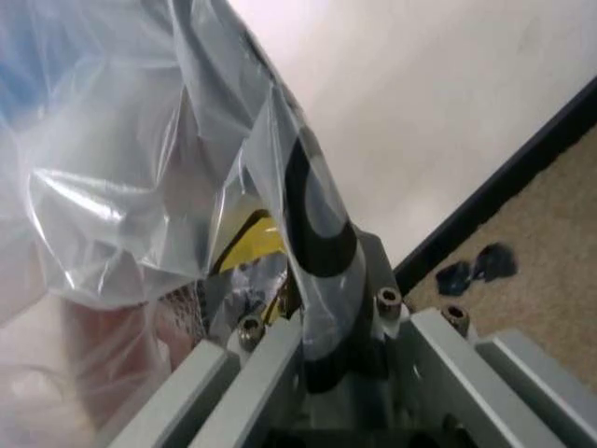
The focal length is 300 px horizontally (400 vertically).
[INFO] the spot at pixel (327, 113) camera range: 41 cm
[INFO] distance from camera to the spot at pixel (363, 169): 45 cm
[INFO] the spot at pixel (422, 259)-the spot at pixel (326, 129) closer to camera: the spot at pixel (326, 129)
[INFO] the spot at pixel (486, 128) camera range: 43 cm
[INFO] the spot at pixel (498, 323) camera range: 41 cm
[INFO] line length the spot at pixel (326, 129) to the spot at pixel (498, 323): 31 cm
